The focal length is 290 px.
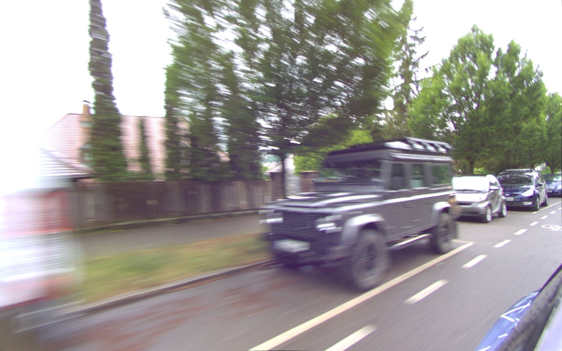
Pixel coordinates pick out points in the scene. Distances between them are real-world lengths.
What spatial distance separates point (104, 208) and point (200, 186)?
8.87 feet

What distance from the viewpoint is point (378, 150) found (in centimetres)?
495

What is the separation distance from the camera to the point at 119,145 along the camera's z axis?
8031mm

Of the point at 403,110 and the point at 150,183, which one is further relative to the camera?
the point at 403,110

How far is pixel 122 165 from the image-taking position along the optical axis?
7.95 m

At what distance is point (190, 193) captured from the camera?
9019mm

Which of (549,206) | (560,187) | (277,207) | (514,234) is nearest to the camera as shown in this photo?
(277,207)

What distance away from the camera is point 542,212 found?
11.3 m

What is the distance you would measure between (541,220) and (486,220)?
1678 millimetres

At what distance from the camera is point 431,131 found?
18426mm

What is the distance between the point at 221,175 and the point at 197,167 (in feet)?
2.80

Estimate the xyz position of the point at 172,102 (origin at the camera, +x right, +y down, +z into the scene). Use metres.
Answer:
(-2.59, -1.66, 7.20)

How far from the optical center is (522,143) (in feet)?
72.4

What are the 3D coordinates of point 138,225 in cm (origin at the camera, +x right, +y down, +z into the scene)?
(-379, 140, 794)

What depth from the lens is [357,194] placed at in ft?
14.9

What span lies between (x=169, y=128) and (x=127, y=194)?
7.50 feet

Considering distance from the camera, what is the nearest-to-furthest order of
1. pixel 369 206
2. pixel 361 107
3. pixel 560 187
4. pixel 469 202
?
pixel 369 206
pixel 361 107
pixel 469 202
pixel 560 187

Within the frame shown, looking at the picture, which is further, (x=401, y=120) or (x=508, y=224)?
(x=401, y=120)

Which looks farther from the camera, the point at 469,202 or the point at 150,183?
the point at 469,202

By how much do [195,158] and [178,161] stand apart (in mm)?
524

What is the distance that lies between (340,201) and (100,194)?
631cm

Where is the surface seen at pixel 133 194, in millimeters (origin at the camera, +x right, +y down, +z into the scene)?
(-3916, 584, 7946)

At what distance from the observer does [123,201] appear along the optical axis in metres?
7.76
